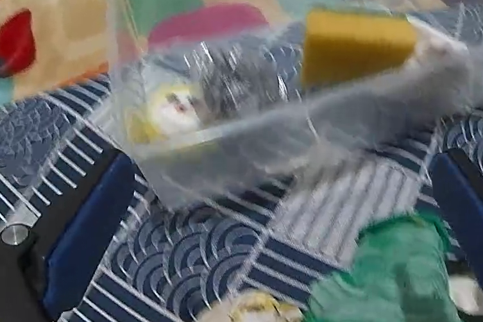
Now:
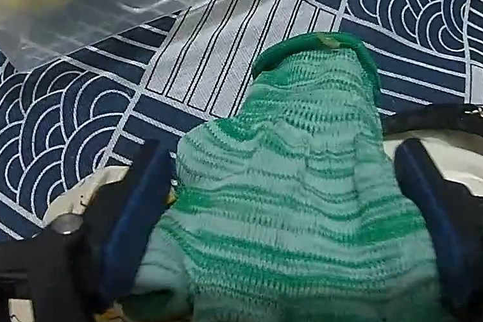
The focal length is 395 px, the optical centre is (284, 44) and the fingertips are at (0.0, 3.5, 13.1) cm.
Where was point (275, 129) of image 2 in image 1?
[380, 283]
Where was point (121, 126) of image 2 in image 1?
[253, 259]
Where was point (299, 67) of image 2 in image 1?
[396, 237]
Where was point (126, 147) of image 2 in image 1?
[257, 275]
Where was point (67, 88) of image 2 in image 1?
[206, 226]
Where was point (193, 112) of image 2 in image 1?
[309, 252]
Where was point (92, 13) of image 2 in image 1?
[229, 167]
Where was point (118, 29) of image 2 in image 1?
[249, 181]
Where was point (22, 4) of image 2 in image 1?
[176, 160]
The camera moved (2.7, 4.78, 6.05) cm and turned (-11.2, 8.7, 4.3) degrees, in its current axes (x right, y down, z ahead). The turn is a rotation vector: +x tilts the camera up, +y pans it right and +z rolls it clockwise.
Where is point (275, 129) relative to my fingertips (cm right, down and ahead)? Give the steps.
Same point in image 1: (380, 283)
Lens distortion: too large to triangulate
Depth ≈ 11.1 cm
Right of the camera = (x - centre x) * depth / focal length = (275 - 284) * 11.1 / 395 = -0.3 cm
Down from the camera = (y - centre y) * depth / focal length = (129 - 44) * 11.1 / 395 = 2.4 cm
From the fingertips = (right, down, depth) - fingertips = (-0.3, 2.4, 11.1) - (0.0, 3.5, 13.1) = (-0.3, -1.1, -2.0) cm
Between the fingers? maybe
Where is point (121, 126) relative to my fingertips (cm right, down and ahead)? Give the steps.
Same point in image 1: (253, 259)
Lens distortion: too large to triangulate
Depth ≈ 15.4 cm
Right of the camera ≈ -6.9 cm
Down from the camera ≈ 3.5 cm
From the fingertips = (right, down, depth) - fingertips = (-6.9, 3.5, 15.4) - (0.0, 3.5, 13.1) = (-6.9, 0.0, 2.3) cm
Between the fingers? no
